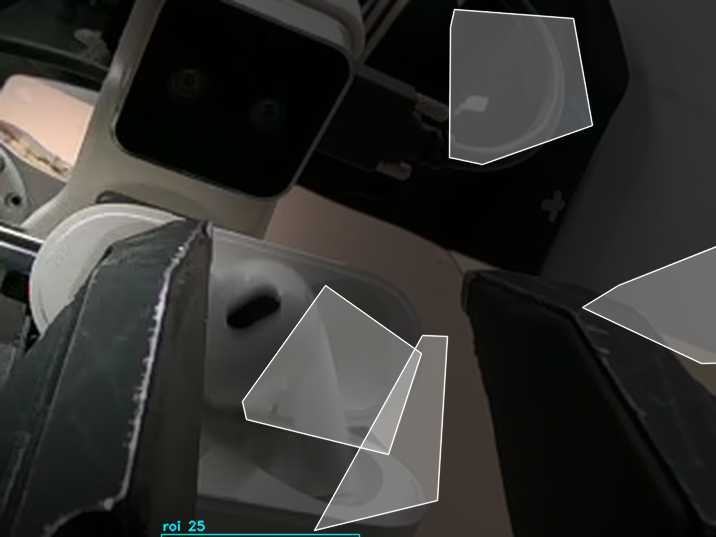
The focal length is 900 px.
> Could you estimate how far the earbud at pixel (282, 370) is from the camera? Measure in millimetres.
124 millimetres
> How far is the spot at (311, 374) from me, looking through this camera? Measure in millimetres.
126 millimetres
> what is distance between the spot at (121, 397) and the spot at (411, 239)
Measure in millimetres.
686 millimetres
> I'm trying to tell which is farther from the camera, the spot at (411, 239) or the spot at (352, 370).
the spot at (411, 239)
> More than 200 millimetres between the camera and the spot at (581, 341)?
no
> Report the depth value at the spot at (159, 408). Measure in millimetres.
63 millimetres
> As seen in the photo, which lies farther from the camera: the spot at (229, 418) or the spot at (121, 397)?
the spot at (229, 418)
